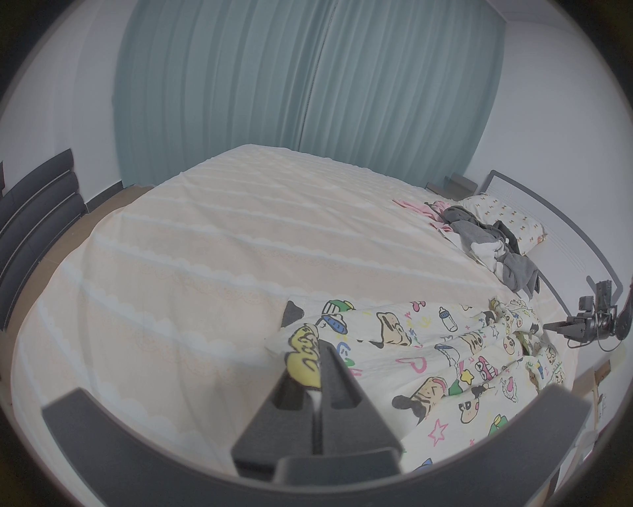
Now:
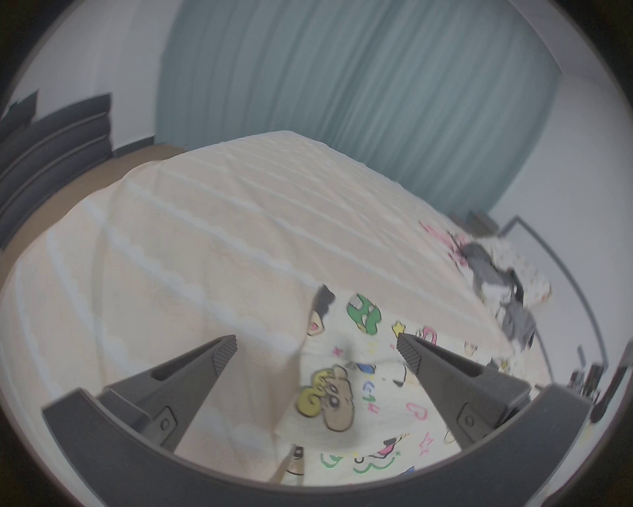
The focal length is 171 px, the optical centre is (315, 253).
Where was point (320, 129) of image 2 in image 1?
[279, 135]
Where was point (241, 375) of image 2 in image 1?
[218, 398]
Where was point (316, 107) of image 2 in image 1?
[269, 115]
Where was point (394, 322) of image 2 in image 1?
[376, 310]
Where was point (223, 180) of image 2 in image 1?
[182, 211]
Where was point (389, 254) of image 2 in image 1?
[363, 240]
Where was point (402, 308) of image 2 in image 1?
[384, 294]
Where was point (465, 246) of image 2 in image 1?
[445, 212]
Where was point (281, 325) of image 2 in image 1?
[251, 341]
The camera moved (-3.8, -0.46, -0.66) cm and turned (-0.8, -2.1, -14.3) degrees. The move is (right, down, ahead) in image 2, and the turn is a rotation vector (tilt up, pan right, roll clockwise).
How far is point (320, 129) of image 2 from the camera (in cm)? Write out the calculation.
In image 1: (279, 135)
Lens distortion: too large to triangulate
Estimated depth ≈ 106.8 cm
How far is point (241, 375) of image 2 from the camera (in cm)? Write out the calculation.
In image 1: (218, 398)
Lens distortion: too large to triangulate
Estimated depth ≈ 10.3 cm
